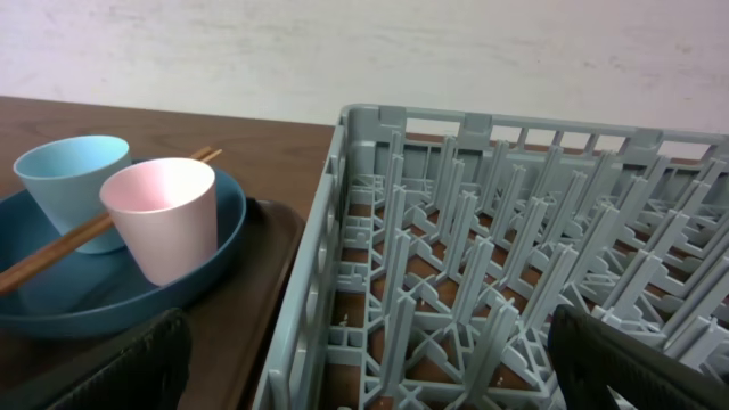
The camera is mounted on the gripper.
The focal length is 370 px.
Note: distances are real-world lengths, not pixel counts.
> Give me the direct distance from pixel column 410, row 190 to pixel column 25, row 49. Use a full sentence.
Going straight from pixel column 410, row 190 to pixel column 25, row 49 covers 0.646m.
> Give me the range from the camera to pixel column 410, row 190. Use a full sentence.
Looking through the camera, pixel column 410, row 190 is about 0.420m away.
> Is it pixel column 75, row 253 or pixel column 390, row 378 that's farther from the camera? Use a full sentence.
Seen from the camera, of pixel column 75, row 253 and pixel column 390, row 378 the further one is pixel column 75, row 253.
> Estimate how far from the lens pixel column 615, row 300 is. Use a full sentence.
Looking through the camera, pixel column 615, row 300 is about 0.249m away.
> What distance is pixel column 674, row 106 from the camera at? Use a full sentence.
The depth at pixel column 674, row 106 is 0.544m.
